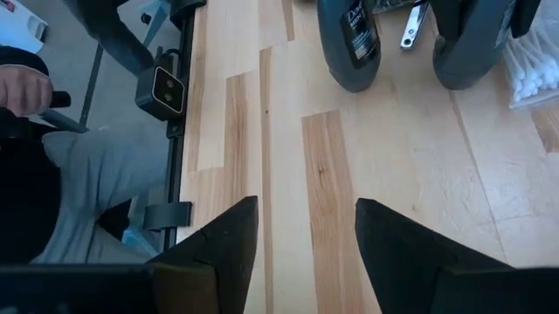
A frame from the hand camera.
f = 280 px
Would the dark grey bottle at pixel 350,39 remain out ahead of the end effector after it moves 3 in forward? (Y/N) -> Y
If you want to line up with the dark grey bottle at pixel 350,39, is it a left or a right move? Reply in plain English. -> Relative to the gripper, the dark grey bottle at pixel 350,39 is on the right.
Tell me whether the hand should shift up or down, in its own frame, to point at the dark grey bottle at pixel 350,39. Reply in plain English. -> For pointing at the dark grey bottle at pixel 350,39, the required vertical shift in the end effector's frame is up.
